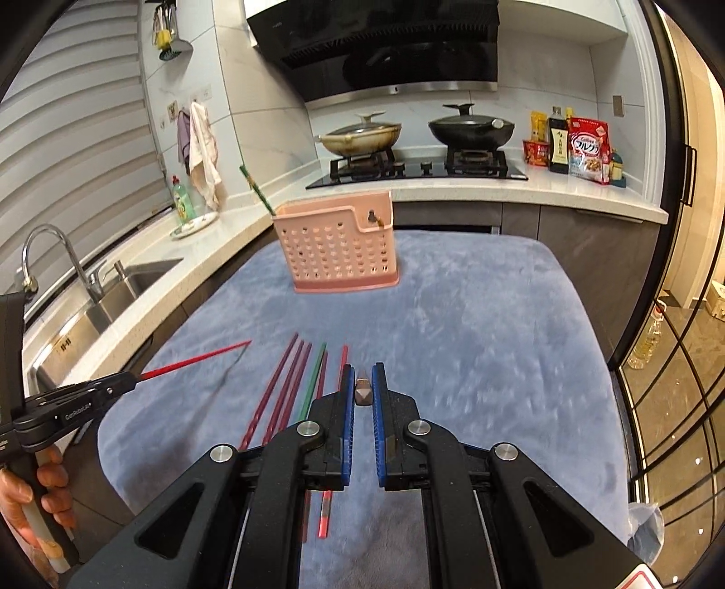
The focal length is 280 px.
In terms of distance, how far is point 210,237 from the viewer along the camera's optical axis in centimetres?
71.1

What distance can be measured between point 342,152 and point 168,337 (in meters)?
0.83

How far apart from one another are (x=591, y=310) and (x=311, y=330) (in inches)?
38.62

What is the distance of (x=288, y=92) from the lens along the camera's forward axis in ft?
3.19

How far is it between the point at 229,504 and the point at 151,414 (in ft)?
1.29

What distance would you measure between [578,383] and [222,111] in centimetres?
114.4

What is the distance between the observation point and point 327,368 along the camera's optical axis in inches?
13.41

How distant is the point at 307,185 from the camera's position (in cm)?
101.1

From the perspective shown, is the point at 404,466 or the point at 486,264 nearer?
the point at 404,466

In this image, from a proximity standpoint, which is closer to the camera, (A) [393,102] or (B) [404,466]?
(B) [404,466]

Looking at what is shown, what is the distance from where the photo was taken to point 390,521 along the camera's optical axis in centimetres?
18.7

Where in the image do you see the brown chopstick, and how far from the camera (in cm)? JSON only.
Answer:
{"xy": [363, 392], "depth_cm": 11.5}

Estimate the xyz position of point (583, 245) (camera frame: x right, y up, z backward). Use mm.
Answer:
(681, 184, -664)

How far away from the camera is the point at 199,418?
11.59 inches

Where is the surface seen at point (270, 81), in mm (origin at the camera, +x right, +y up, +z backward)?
(-389, 925, -845)

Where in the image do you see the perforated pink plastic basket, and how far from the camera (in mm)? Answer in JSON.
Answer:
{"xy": [338, 254], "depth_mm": 430}

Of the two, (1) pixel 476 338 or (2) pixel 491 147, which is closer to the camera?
(1) pixel 476 338

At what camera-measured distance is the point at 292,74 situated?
892mm

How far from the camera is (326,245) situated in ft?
1.38
